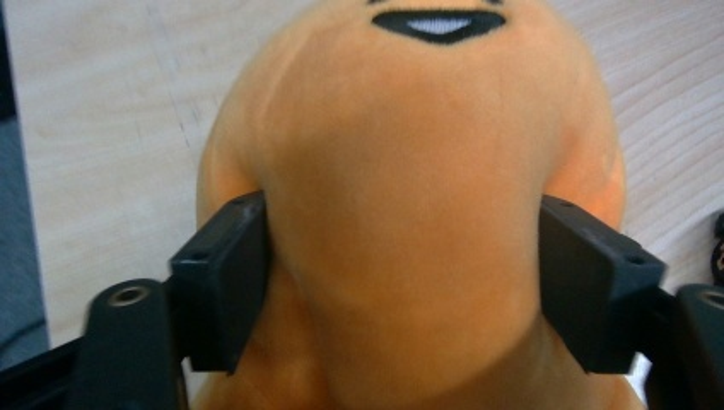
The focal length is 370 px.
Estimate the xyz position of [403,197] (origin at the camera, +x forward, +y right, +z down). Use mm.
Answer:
(88, 10, -2)

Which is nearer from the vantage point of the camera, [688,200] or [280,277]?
[280,277]

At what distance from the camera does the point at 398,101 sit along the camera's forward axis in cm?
9.8

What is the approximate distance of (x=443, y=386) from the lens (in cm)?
8.6

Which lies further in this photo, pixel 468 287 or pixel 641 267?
pixel 468 287

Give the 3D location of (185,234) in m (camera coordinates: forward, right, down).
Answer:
(0.166, -0.080, 0.013)

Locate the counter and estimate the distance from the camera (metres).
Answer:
[101, 128], 0.189 metres

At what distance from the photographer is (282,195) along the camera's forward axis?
0.320 feet

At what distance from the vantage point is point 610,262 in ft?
0.220

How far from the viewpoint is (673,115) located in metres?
0.174

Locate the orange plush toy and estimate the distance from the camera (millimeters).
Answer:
(408, 205), 87 millimeters

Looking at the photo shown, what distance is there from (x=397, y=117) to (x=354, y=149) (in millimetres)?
14

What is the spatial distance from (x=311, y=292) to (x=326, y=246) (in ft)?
0.042

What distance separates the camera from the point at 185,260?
0.067 metres

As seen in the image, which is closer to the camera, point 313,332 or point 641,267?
point 641,267

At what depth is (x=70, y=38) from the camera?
0.212m

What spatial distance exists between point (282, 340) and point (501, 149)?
0.246 feet

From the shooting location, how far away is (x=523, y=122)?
101mm

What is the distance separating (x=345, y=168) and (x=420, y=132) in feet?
0.069
